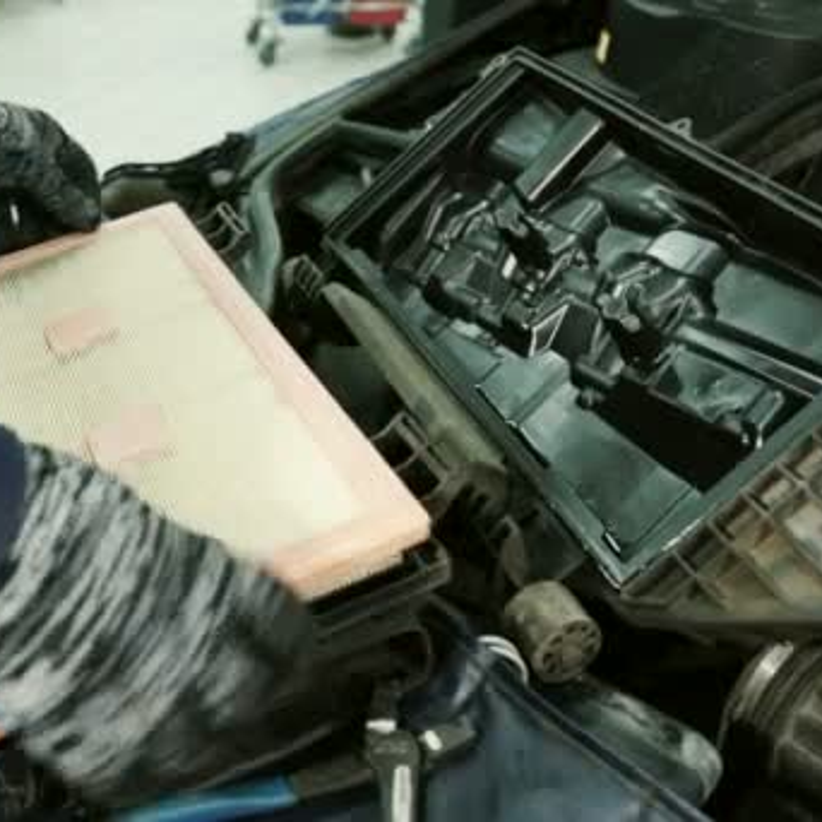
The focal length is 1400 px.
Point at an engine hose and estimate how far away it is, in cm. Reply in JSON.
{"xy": [267, 198], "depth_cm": 105.1}
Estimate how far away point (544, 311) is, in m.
0.873
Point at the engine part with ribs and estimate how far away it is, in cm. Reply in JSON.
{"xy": [551, 630], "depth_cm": 73.8}
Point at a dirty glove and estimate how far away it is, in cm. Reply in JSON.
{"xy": [118, 640], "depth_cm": 61.4}
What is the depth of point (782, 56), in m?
1.005
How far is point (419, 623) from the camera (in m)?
0.732
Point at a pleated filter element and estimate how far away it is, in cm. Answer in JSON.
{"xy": [169, 395], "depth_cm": 79.1}
